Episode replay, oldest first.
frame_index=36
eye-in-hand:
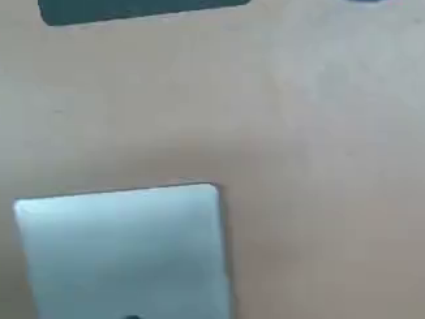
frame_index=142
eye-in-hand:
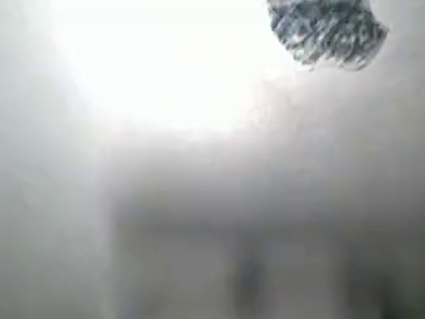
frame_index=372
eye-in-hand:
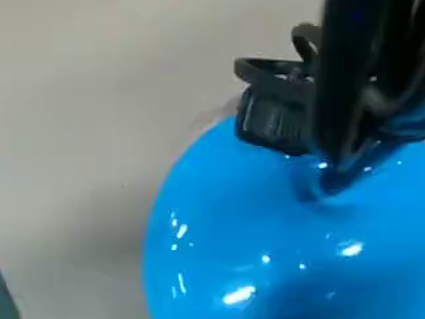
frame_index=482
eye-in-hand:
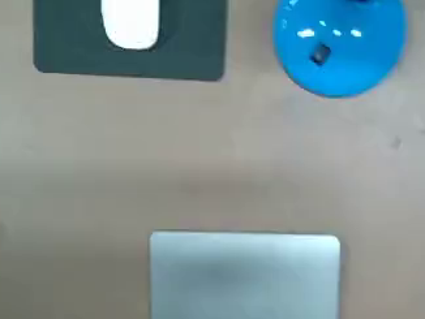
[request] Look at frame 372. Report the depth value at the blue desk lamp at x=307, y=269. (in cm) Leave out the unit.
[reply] 20.0
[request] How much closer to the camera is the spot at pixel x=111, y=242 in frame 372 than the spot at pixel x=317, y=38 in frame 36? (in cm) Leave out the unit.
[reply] 29.9
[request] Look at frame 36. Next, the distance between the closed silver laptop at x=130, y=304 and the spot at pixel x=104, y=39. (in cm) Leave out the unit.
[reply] 27.6
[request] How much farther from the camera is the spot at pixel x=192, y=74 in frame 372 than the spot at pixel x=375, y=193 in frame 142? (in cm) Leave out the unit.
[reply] 11.5
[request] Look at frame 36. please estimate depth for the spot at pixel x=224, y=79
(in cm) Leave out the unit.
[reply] 53.0
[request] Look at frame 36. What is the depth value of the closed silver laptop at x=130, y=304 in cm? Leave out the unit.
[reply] 55.4
